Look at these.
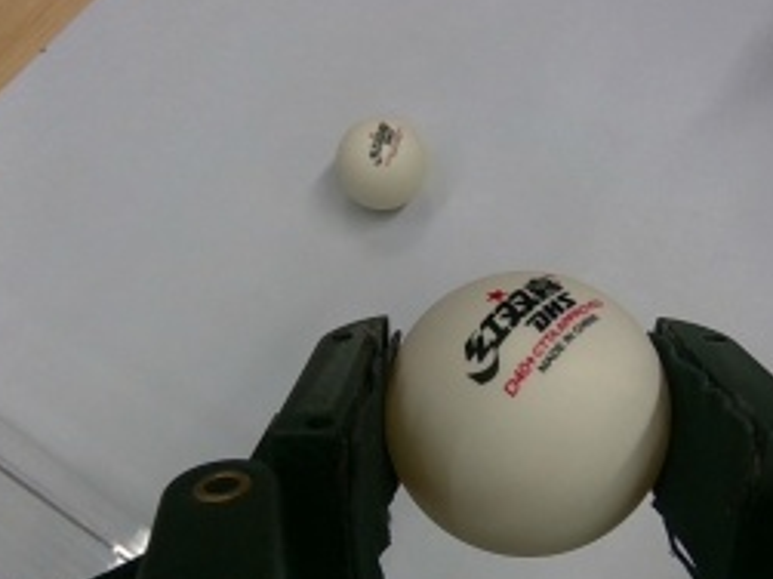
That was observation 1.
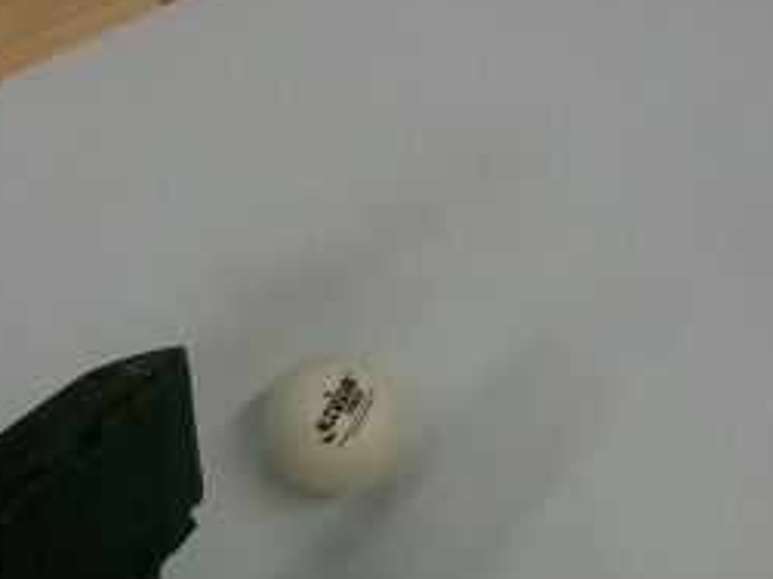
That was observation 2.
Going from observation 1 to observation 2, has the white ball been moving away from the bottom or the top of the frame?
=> The top.
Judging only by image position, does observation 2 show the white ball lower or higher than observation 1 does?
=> Lower.
